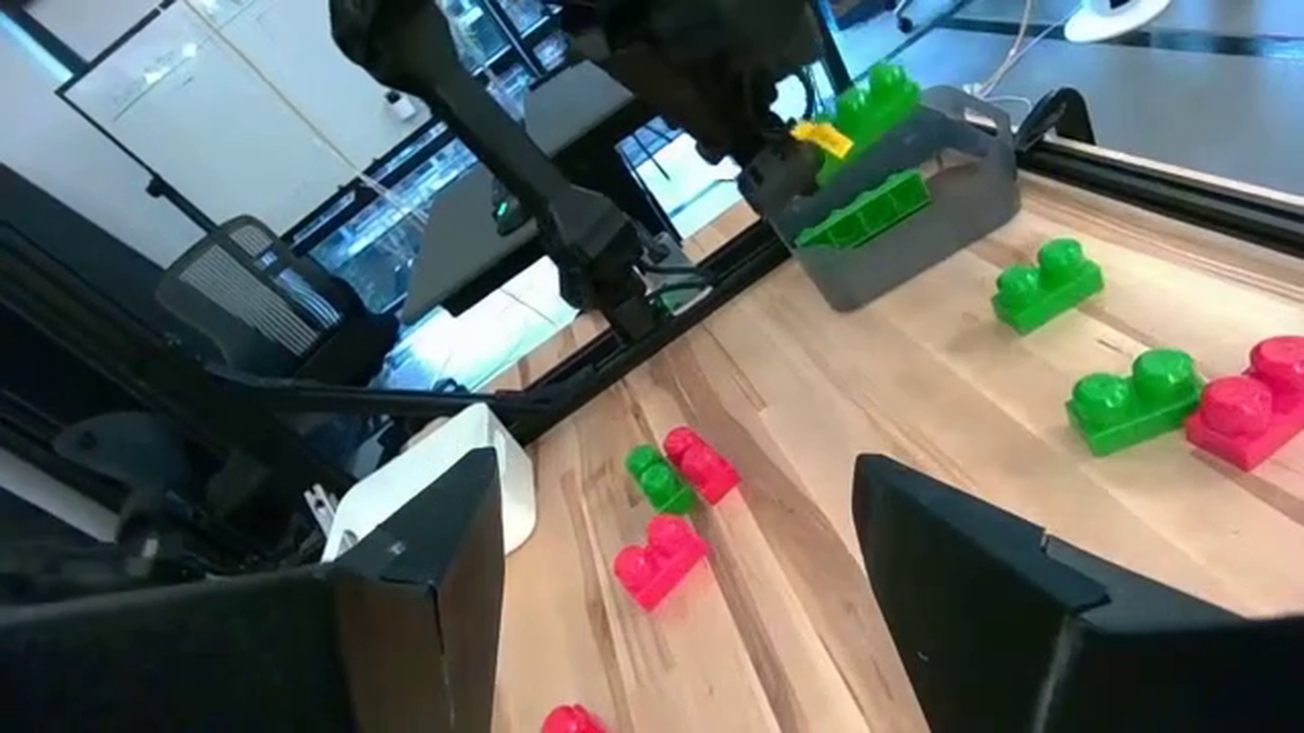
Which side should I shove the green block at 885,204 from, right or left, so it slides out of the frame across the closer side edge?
left
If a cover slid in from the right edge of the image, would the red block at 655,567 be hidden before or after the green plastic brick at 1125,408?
after
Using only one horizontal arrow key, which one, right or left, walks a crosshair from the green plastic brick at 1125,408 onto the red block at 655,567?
left
